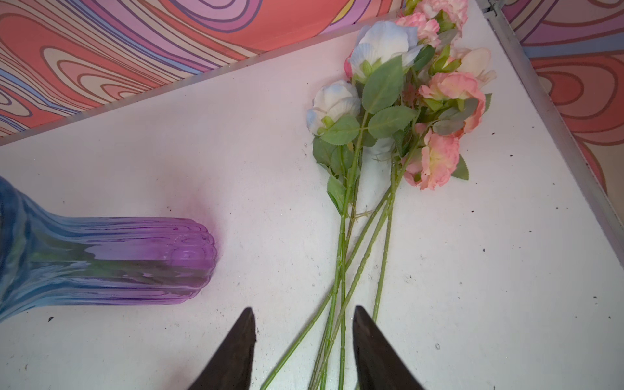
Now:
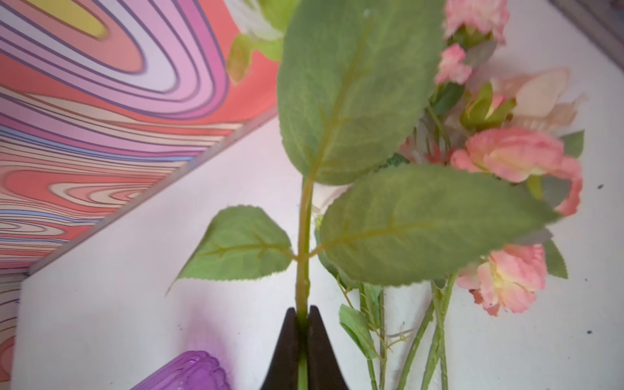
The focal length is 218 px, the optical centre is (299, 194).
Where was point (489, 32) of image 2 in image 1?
[455, 24]
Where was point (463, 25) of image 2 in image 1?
[441, 11]
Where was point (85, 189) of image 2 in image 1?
[81, 68]
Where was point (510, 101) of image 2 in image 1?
[458, 60]
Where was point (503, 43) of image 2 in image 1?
[461, 35]
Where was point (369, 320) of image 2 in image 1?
[346, 194]
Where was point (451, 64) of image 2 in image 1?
[430, 31]
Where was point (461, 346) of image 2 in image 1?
[401, 219]
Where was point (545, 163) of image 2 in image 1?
[468, 90]
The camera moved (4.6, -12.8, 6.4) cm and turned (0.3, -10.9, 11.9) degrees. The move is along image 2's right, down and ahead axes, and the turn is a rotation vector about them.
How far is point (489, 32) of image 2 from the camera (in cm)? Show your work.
In image 1: (455, 24)
Lens distortion: small, but non-square pixels can throw off triangulation
Depth ≈ 19.2 cm
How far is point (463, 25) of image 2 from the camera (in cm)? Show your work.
In image 1: (441, 11)
Lens distortion: small, but non-square pixels can throw off triangulation
Depth ≈ 19.1 cm
